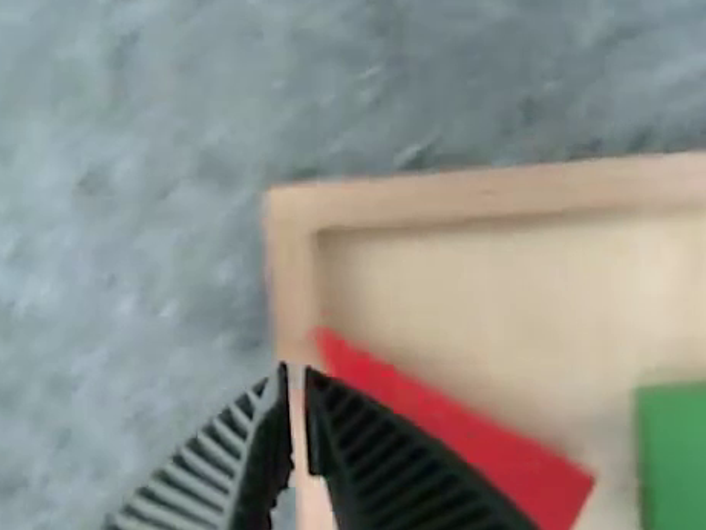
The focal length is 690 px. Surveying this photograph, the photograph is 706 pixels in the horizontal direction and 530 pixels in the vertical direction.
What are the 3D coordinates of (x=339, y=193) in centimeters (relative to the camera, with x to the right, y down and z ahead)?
(-0.2, -1.2, 12.0)

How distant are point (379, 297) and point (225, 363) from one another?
3.2 cm

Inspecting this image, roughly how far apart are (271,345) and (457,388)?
36 mm

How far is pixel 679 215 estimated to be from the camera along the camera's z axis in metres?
0.12

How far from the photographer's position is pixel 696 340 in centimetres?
13.1

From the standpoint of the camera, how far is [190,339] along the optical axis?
132 millimetres

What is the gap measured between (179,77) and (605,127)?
7.2 centimetres

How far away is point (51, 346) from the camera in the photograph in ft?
0.44

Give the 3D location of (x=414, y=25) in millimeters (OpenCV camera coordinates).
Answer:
(10, -39, 115)

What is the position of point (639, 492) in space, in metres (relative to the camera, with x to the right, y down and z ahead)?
(0.057, 0.045, 0.137)

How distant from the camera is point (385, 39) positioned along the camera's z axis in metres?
0.12

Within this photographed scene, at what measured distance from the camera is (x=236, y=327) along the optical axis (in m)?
0.13

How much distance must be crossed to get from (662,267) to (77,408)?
11.4cm

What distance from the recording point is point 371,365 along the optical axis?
12.7 centimetres

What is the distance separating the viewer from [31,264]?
12.9cm

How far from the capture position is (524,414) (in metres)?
0.13

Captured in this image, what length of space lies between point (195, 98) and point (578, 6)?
0.212 ft

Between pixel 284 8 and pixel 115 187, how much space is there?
0.141 feet
